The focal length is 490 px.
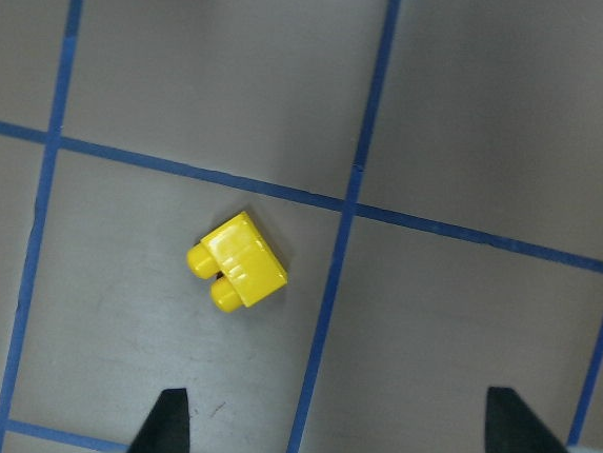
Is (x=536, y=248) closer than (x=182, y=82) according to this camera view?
No

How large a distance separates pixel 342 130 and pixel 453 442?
0.286 metres

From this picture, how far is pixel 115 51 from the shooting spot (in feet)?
1.249

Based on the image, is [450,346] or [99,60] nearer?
[99,60]

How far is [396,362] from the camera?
16.42 inches

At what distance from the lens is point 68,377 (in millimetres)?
403

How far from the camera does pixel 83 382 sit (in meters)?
0.404

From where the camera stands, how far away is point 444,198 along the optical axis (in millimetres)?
405

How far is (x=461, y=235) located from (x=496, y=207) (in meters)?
0.037

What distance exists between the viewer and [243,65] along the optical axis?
386 mm

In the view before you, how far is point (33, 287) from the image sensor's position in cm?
39.5

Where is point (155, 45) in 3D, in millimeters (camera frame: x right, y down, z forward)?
(-115, -142, 382)

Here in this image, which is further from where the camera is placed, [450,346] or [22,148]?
[450,346]

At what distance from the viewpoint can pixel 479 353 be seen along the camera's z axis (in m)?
0.420

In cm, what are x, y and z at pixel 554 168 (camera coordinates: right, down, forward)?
(21.1, -4.9, 40.7)

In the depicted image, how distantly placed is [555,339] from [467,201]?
5.68 inches

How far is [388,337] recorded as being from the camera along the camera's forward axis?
41.4cm

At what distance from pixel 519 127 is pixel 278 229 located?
216mm

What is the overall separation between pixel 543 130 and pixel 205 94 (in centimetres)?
27.9

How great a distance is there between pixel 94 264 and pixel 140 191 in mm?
71

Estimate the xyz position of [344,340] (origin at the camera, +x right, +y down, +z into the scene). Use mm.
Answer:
(36, 96, 413)
